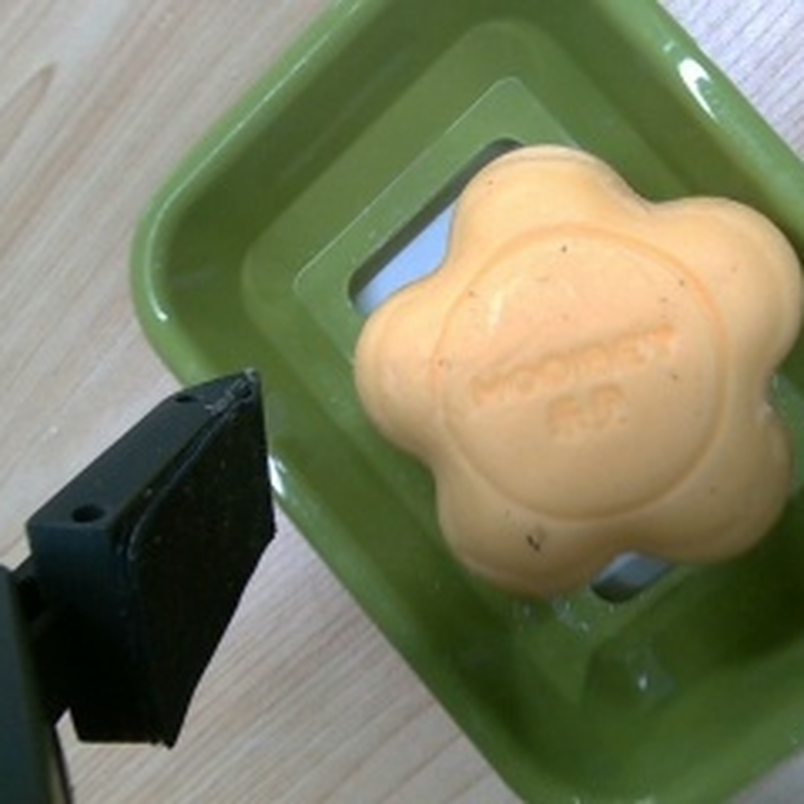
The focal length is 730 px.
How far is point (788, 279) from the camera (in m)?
0.092
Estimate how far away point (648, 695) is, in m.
0.120
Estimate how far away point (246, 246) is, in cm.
12.8
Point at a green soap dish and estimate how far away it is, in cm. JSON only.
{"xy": [276, 219], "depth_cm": 12.9}
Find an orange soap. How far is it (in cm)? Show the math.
Pixel: (577, 370)
Opposite edges: (560, 590), (593, 159)
Apparent span = √((593 - 560)² + (590 - 159)²) = 432 px
Actual span ≈ 5.7 cm
Distance = focal length · actual span / apparent span = 730 · 5.7 / 432 = 9.6 cm
